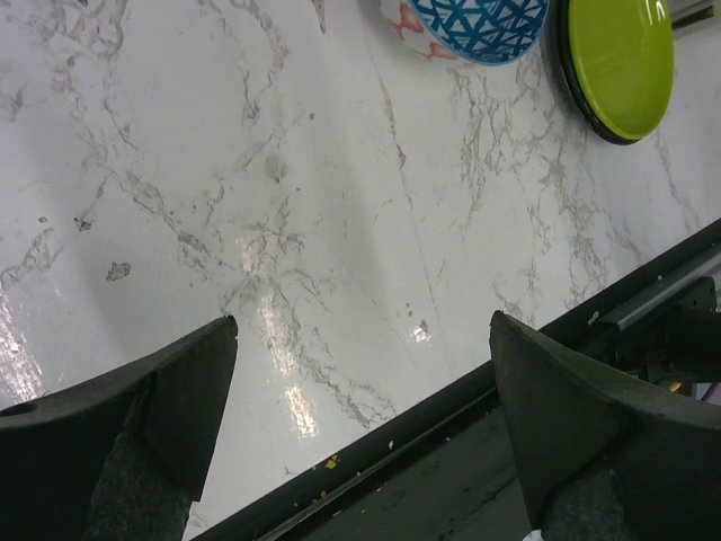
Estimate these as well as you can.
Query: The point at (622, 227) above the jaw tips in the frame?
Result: Yes.
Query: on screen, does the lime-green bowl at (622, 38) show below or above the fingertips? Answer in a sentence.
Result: The lime-green bowl at (622, 38) appears above the fingertips in the picture.
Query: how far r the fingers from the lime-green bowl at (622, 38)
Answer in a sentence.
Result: The gap between the jaw tips and the lime-green bowl is about 38.4 cm.
